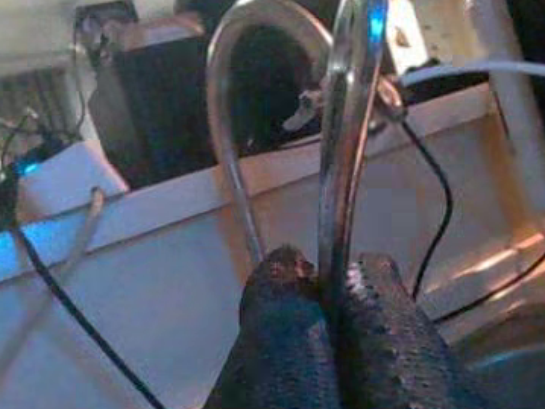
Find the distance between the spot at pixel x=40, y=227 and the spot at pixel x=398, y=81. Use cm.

28cm.

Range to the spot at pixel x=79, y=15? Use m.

0.78m.

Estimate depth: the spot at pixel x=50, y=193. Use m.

0.46m.

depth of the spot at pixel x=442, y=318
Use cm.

67cm.

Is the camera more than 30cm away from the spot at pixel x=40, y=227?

Yes.

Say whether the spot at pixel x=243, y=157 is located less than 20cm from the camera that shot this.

No.

